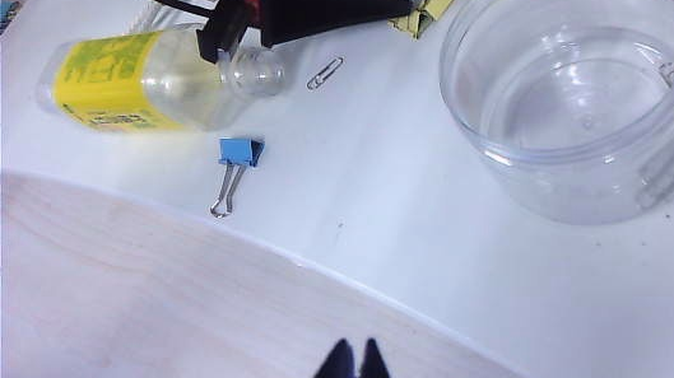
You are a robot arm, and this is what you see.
1. What lateral offset do the fingertips have to make up to be aligned with the bottle?
6.5 in left
2. How much more must the gripper move forward for its fingers to be level with the bottle?
9.5 in
